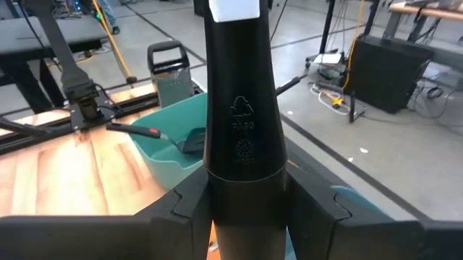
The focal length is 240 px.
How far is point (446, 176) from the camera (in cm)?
162.6
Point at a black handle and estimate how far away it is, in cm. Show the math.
Pixel: (152, 133)
Endpoints: (106, 125), (160, 134)
Span in the image = sqrt((160 - 106)**2 + (134 - 125)**2) = 55 px
Actual span ~ 11.7 cm
Depth = focal length * actual span / span in the image = 240 * 11.7 / 55 = 51.1 cm
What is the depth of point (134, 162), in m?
0.626
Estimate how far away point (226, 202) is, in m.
0.083
